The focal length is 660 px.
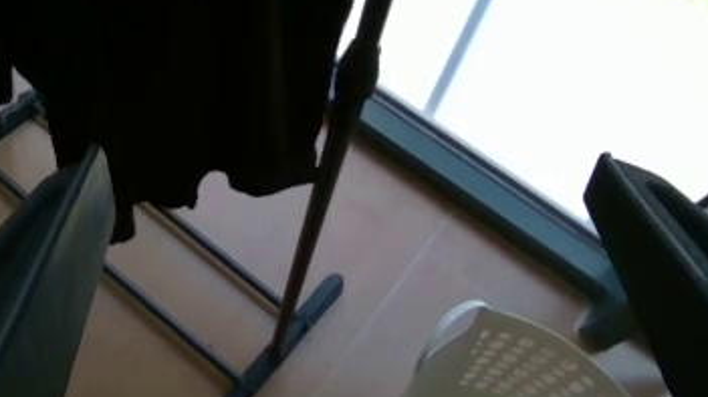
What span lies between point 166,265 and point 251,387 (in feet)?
0.987

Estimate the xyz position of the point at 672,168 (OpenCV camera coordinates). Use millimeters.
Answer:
(622, -59, 1322)

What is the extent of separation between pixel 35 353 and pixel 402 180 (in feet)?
4.578

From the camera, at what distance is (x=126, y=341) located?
116.5 centimetres

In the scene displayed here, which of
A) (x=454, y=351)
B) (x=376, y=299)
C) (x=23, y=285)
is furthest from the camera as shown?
(x=376, y=299)

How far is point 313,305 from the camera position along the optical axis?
1.251 meters

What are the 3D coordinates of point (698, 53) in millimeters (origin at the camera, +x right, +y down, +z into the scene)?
(590, -249, 1163)

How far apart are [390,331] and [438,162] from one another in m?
0.408

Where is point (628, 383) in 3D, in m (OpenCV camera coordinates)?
(0.554, 0.377, 1.353)

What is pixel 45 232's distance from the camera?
12.4 cm

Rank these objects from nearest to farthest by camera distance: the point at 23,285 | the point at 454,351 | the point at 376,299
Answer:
the point at 23,285, the point at 454,351, the point at 376,299

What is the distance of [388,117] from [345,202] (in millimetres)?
235

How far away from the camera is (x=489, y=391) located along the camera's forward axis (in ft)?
3.731

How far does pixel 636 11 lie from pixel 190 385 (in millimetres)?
1035

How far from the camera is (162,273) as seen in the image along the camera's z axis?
124.9cm

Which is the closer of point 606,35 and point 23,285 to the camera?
point 23,285

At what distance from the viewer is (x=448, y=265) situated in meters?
1.409

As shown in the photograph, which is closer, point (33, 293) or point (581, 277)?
point (33, 293)

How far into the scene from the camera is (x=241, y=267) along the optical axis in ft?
4.204

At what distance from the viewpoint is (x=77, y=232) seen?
0.136 metres

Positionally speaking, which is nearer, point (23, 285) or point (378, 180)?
point (23, 285)

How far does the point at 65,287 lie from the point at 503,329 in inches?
35.18

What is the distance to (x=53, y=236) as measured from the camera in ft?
0.407
